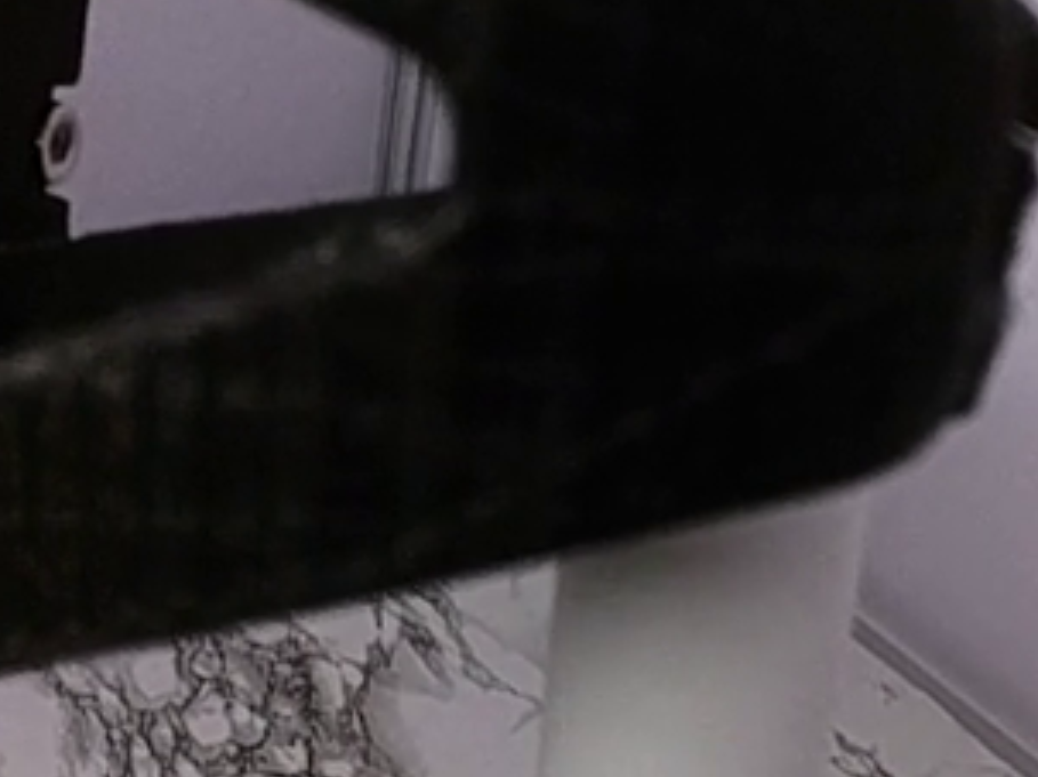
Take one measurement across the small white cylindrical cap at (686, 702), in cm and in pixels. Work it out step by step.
True size ≈ 1.6 cm
Edge pixels: (548, 684), (830, 722)
Apparent size = √((830 − 548)² + (722 − 684)²) = 285 px
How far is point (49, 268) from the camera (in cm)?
7.6
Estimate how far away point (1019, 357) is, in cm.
60.0
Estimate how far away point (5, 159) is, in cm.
7.7
